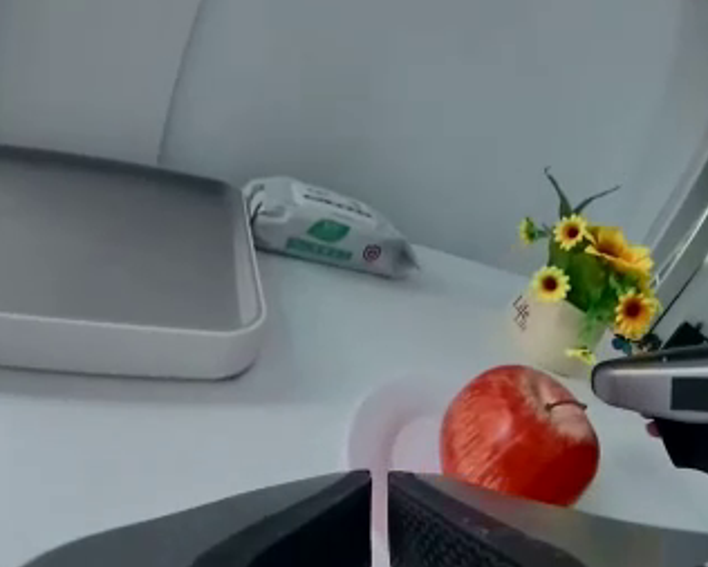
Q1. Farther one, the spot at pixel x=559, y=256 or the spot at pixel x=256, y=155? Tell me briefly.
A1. The spot at pixel x=256, y=155 is the more distant one.

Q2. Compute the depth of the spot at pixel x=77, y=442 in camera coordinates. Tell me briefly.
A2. Looks like 11.2 cm.

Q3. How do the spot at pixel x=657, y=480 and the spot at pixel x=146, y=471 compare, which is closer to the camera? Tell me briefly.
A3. The spot at pixel x=146, y=471 is nearer.

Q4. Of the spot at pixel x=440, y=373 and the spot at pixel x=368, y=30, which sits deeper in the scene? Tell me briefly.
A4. It's the spot at pixel x=368, y=30.

